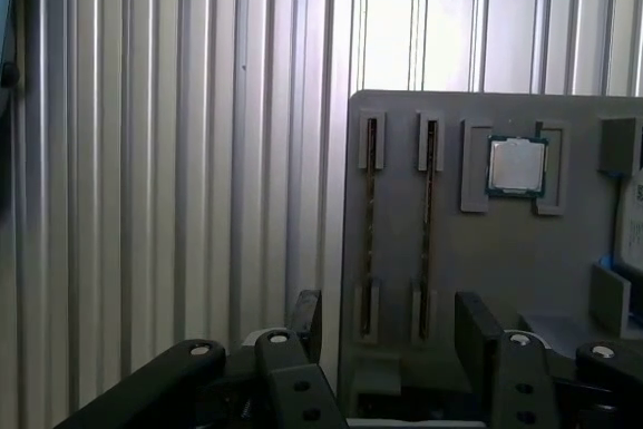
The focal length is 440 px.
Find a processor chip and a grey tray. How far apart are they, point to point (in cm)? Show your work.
Processor chip: pixel (517, 166), depth ≈ 26.9 cm
Grey tray: pixel (468, 262), depth ≈ 28.6 cm
Difference in the image plane ≈ 6.7 cm
Depth difference = 28.6 - 26.9 = 1.7 cm
Total distance = sqrt(difference in the image plane^2 + depth difference^2) = sqrt(6.7^2 + 1.7^2) = 6.9 cm
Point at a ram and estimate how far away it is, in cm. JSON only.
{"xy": [429, 217], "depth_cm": 28.0}
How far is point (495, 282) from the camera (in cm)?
28.6
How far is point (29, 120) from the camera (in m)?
0.308
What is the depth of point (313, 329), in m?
0.125
